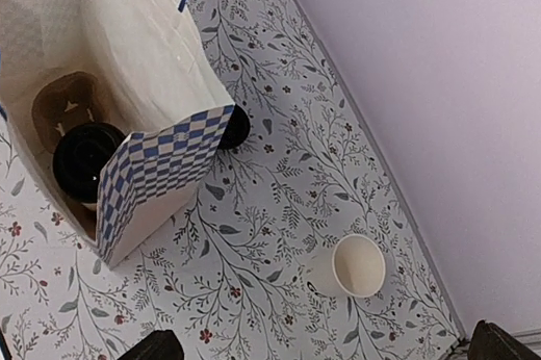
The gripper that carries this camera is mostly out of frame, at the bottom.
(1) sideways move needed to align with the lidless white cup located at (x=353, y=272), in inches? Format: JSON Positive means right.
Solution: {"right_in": 2.0}
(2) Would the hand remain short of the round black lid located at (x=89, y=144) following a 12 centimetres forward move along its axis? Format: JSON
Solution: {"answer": true}
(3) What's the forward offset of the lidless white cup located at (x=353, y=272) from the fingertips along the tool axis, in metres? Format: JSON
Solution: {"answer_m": 0.330}
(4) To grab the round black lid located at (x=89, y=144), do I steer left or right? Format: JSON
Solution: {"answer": "left"}
